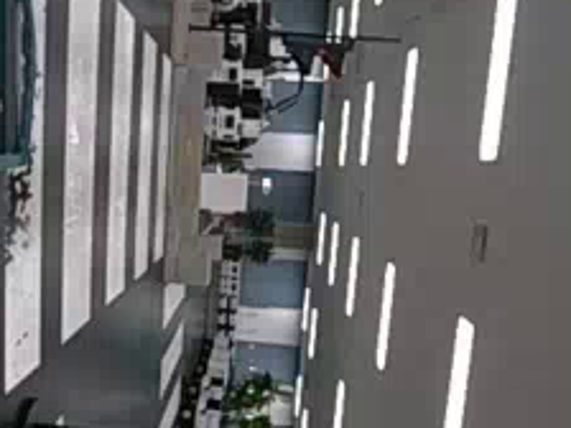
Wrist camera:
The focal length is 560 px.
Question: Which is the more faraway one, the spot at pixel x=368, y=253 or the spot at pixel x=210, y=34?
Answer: the spot at pixel x=368, y=253

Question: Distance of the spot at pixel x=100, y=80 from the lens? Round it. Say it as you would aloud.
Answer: three hundred fifty-eight centimetres

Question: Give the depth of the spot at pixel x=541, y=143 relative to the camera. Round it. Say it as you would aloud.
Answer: three hundred forty-nine centimetres

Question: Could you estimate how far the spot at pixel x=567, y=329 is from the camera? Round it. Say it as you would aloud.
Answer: three hundred two centimetres

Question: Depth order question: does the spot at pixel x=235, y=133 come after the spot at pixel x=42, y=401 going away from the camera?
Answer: yes

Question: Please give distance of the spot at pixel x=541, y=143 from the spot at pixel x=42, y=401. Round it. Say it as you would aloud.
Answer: three hundred nineteen centimetres

